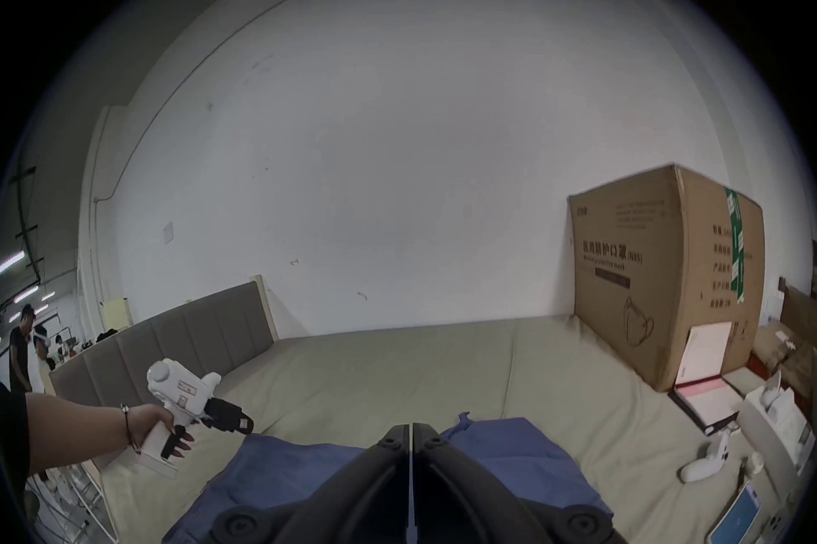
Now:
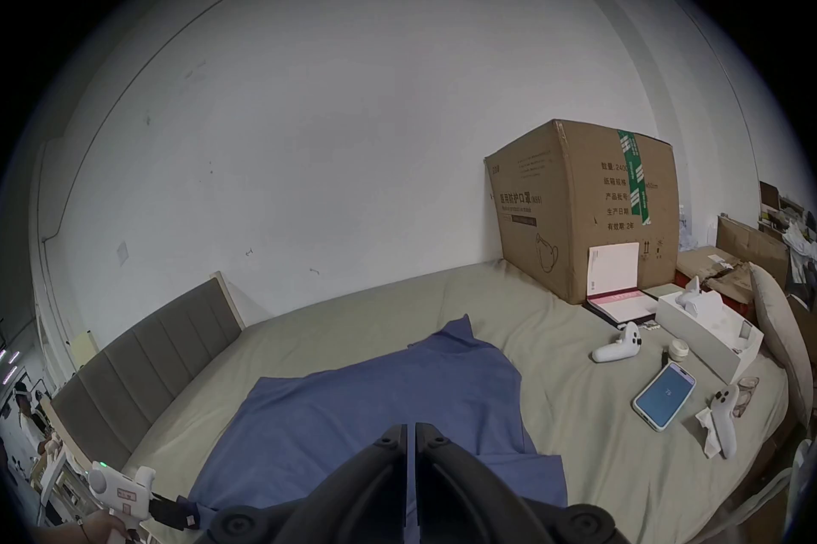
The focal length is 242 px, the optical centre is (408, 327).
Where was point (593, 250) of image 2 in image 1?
[693, 330]
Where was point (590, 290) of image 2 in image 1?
[680, 378]
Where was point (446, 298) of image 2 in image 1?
[513, 360]
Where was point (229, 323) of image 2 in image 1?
[260, 332]
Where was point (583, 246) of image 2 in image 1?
[686, 325]
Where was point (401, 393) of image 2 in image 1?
hidden
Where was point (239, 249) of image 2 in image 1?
[284, 256]
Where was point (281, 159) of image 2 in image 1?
[342, 165]
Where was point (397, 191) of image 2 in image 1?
[468, 221]
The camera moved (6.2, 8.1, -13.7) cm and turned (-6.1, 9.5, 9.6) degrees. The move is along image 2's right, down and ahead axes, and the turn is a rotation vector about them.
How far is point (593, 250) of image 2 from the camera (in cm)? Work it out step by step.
In image 1: (693, 330)
Lens distortion: too large to triangulate
Estimated depth: about 49.3 cm
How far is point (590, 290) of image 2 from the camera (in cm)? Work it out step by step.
In image 1: (680, 378)
Lens distortion: too large to triangulate
Estimated depth: about 54.7 cm
